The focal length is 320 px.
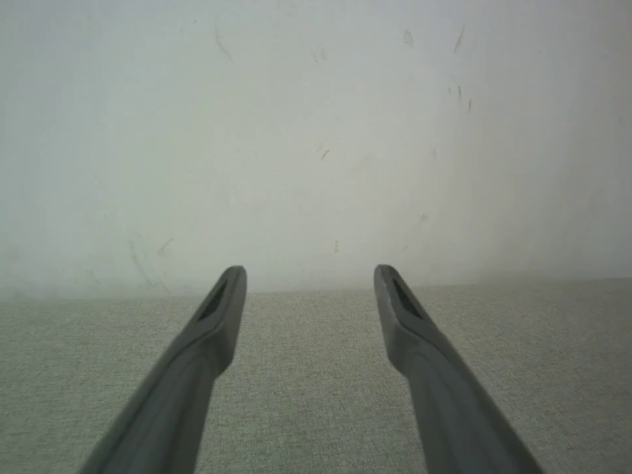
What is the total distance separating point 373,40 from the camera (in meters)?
0.371

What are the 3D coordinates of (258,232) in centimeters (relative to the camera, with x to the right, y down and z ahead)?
(-7.9, -0.5, 45.1)

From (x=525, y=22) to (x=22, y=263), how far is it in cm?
70.8

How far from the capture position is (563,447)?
173 millimetres

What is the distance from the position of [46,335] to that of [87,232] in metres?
0.202

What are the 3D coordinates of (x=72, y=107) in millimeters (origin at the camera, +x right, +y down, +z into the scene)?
(-265, -141, 356)

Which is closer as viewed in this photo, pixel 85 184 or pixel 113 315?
pixel 113 315

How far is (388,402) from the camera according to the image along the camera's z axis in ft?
0.660

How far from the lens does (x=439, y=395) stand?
0.208 feet

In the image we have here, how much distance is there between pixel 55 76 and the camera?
341mm

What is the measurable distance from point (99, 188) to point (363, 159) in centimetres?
33.0

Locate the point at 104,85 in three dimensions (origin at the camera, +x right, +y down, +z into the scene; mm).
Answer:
(-227, -163, 352)

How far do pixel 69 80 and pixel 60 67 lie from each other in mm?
14

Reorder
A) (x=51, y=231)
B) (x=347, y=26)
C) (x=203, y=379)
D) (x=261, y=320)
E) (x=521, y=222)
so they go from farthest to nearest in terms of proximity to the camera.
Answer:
(x=521, y=222) > (x=51, y=231) > (x=347, y=26) > (x=261, y=320) > (x=203, y=379)

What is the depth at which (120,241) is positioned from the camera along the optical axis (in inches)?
16.91

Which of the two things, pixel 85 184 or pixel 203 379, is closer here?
pixel 203 379

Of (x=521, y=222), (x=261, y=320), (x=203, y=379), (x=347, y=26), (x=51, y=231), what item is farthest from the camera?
(x=521, y=222)

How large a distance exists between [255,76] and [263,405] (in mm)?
335

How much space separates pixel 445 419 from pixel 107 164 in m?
0.442

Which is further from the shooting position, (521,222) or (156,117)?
(521,222)

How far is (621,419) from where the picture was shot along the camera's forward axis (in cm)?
19.2

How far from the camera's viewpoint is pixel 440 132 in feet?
1.407

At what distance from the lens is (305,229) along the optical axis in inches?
18.11
